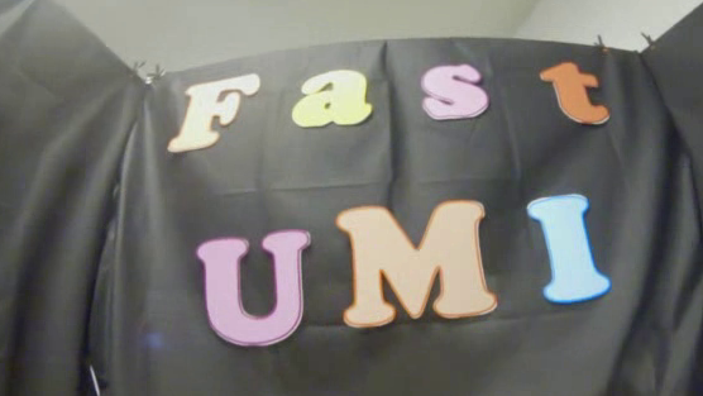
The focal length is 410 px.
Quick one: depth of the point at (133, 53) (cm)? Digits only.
159
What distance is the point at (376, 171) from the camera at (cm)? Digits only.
112
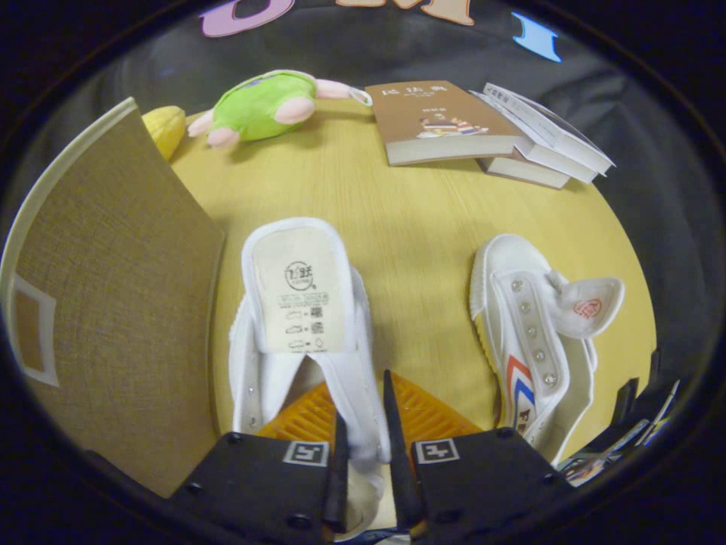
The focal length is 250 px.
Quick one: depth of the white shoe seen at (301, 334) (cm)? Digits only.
10
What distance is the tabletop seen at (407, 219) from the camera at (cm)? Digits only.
23
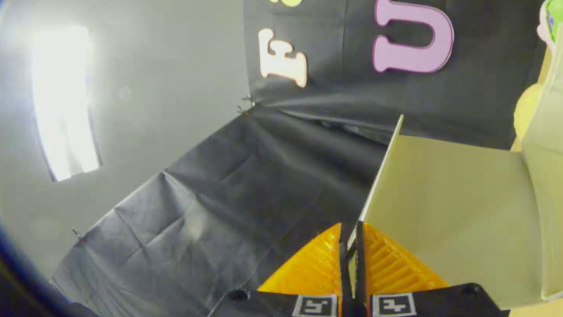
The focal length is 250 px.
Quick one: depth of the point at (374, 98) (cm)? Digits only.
96
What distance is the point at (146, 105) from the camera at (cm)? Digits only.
128
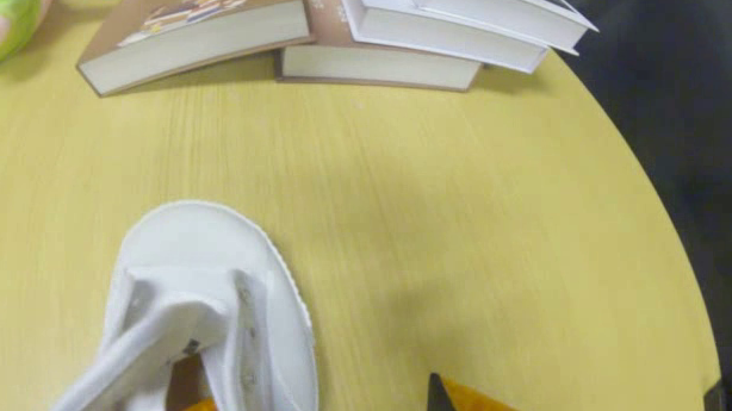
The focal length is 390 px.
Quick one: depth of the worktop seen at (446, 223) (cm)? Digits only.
25
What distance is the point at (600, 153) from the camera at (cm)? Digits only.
35
